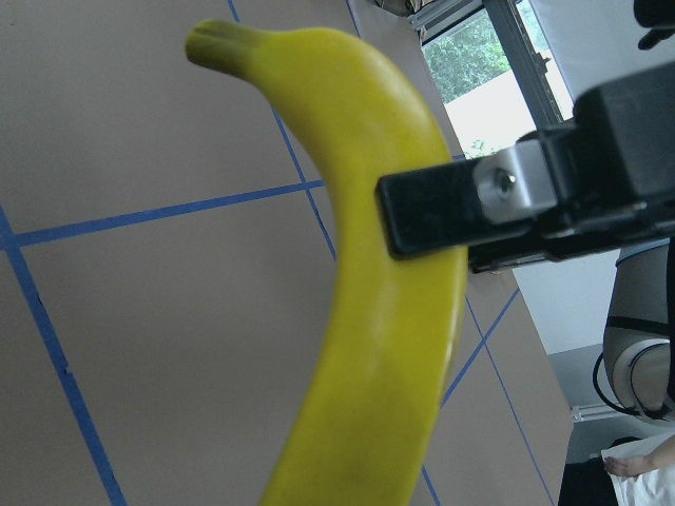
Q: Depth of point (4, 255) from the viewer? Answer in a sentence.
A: Its depth is about 35.2 cm.
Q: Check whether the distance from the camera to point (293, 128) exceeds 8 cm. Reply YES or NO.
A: YES.
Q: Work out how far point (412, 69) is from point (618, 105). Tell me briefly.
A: Close to 122.7 cm.
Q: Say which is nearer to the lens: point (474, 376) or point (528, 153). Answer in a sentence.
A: Point (528, 153) is closer.
